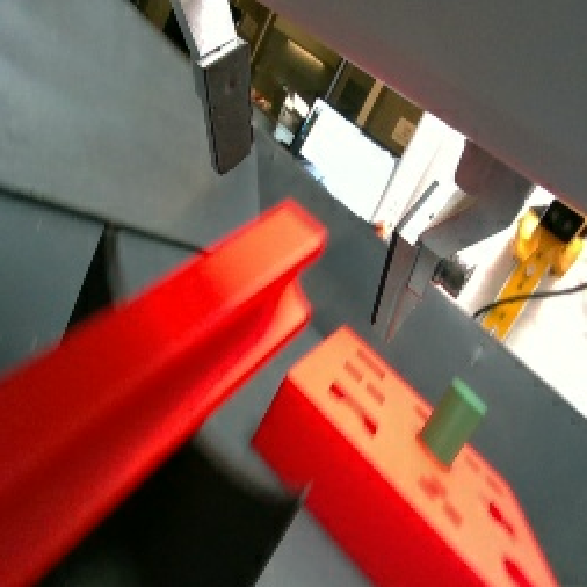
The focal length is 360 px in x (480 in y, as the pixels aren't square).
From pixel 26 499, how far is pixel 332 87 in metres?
4.628

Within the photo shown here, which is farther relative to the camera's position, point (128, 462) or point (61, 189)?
point (61, 189)

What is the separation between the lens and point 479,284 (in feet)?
1.908

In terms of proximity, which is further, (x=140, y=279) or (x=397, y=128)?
(x=397, y=128)

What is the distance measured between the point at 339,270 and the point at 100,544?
466mm

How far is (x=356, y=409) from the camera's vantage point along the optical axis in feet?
0.943

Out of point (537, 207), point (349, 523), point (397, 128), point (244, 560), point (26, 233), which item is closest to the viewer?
point (244, 560)

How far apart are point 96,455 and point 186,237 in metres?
0.373

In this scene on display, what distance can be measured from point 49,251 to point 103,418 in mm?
222

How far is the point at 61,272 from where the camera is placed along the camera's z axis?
0.836 ft

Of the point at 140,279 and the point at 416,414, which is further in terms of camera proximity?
the point at 416,414

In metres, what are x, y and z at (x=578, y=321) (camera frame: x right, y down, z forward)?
(0.416, 0.030, 0.531)

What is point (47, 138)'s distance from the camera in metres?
0.305

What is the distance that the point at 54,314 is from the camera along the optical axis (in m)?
0.221

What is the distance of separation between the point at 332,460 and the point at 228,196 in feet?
1.271

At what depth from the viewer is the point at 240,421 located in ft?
0.880

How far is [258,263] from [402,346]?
0.429 meters

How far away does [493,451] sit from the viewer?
0.464 meters

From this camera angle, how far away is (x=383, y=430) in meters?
0.284

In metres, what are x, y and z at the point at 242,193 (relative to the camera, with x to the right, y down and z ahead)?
(-0.083, -0.122, 0.589)

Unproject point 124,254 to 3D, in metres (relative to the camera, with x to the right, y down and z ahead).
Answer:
(-0.161, -0.028, 0.339)

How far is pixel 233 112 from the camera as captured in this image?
0.153 meters

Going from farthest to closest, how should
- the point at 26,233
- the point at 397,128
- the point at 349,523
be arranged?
the point at 397,128, the point at 26,233, the point at 349,523
